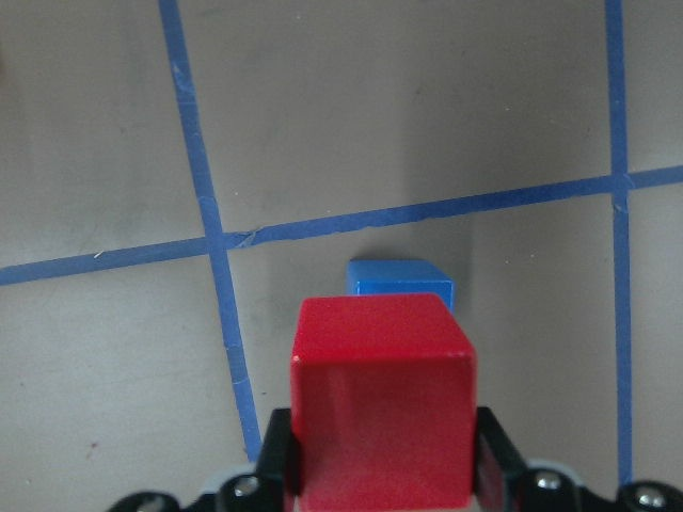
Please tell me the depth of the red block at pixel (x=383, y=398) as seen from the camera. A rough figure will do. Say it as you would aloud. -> Thirteen centimetres.
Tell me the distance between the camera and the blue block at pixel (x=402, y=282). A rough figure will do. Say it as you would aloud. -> Twenty-four centimetres.
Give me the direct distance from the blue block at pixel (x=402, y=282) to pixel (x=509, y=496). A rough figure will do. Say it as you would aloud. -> Thirteen centimetres.
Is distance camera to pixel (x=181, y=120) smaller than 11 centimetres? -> No.
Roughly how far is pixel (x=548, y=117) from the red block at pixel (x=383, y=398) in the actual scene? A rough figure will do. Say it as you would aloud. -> Twenty-one centimetres.
